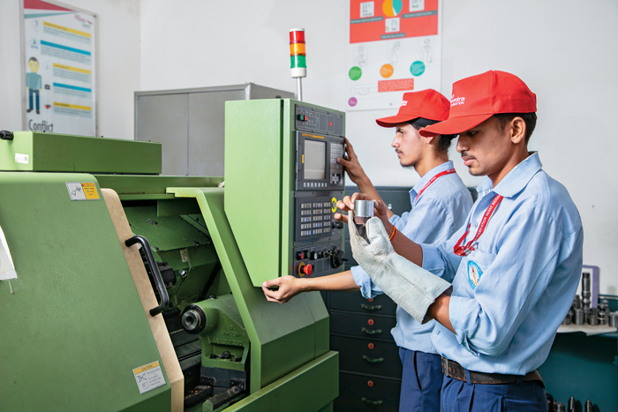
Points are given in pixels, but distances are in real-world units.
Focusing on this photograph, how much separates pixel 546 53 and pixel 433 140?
165 centimetres

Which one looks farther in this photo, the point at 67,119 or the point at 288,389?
the point at 67,119

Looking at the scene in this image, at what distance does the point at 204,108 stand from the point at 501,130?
231cm

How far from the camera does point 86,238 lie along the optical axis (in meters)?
1.25

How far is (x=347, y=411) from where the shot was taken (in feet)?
10.0

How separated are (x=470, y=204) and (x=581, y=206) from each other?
1492mm

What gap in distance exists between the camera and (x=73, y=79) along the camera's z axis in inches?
138

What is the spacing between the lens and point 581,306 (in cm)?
281

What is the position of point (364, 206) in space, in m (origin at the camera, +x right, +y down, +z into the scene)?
(0.14, 0.00, 1.22)

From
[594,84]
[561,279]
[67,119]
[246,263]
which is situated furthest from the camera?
[67,119]

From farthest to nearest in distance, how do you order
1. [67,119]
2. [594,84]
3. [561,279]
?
[67,119], [594,84], [561,279]

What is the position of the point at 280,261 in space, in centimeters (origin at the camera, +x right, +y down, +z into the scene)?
(-10, 19, 166)

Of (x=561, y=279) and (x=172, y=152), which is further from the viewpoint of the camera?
(x=172, y=152)

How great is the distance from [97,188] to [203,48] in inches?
113

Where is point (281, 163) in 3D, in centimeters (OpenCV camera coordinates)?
(-9, -14, 162)

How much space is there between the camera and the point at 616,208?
2877 mm

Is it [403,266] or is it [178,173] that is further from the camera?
[178,173]

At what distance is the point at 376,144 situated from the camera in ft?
11.3

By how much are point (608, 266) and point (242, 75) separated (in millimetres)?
2822

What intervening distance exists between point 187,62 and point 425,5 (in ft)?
6.28

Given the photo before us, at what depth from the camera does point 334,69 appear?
354 centimetres

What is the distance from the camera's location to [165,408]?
49.3 inches

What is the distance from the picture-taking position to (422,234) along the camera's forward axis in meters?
1.75
